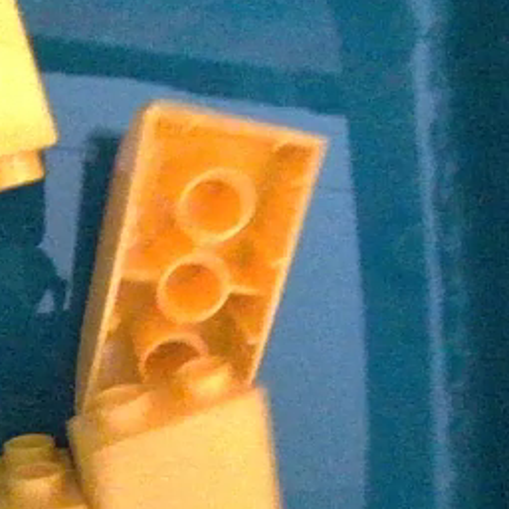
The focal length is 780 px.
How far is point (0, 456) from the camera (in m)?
0.154
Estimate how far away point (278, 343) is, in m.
0.175
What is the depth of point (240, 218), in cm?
13.4
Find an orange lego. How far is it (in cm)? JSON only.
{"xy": [208, 189], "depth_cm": 13.5}
